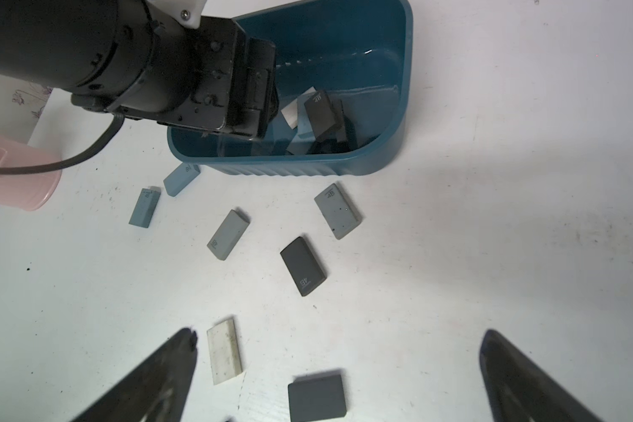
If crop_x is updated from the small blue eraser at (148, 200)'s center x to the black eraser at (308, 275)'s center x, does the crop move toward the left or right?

Right

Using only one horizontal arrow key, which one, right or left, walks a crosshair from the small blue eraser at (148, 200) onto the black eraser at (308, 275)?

Right

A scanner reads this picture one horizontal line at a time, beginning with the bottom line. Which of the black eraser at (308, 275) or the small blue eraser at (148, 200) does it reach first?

The black eraser

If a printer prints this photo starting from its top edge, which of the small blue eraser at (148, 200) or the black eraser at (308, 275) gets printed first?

The small blue eraser

